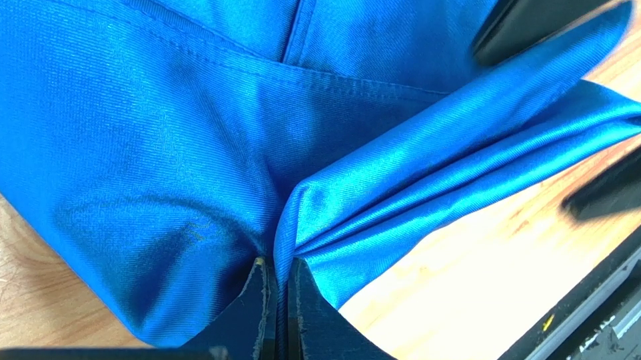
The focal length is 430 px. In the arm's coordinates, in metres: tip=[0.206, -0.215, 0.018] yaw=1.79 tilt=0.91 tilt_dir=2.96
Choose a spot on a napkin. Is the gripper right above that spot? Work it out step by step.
Napkin: at (154, 152)
Where the gripper would land: (268, 265)
Gap right in the picture: about -0.044 m
Gap up in the picture: about 0.038 m
Picture right, in the arm's axes = (cos(yaw), sin(yaw)) = (cos(1.79), sin(1.79)) = (-0.217, 0.976)
Picture up, in the arm's axes = (-sin(yaw), cos(yaw)) = (-0.976, -0.217)
Move = gap right * picture right + gap up * picture up = -0.044 * (-0.217, 0.976) + 0.038 * (-0.976, -0.217) = (-0.028, -0.051) m
Target = tip + move = (0.206, -0.215) + (-0.028, -0.051) = (0.178, -0.266) m
Length of the move = sqrt((-0.028)^2 + (-0.051)^2) = 0.058 m
Lined up (within 0.02 m)? 0.058 >= 0.02, so no
